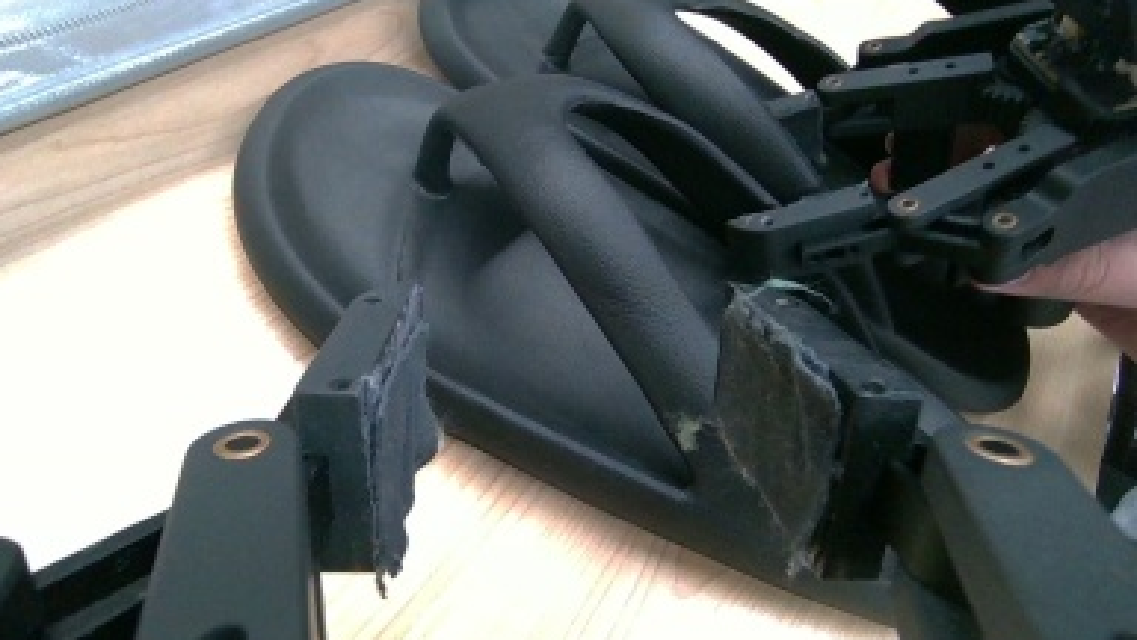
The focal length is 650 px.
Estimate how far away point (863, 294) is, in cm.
23.1
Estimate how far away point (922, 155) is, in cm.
22.0
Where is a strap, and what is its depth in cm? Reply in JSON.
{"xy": [676, 66], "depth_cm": 21.5}
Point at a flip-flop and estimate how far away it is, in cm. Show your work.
Location: (410, 182)
Edge pixels: (521, 467), (689, 130)
Size in the image = √((689 - 521)² + (467 - 130)²) = 377 px
Actual size ≈ 12.2 cm
Depth = focal length × actual size / size in the image = 650 × 12.2 / 377 = 21.0 cm
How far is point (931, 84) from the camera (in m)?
0.204
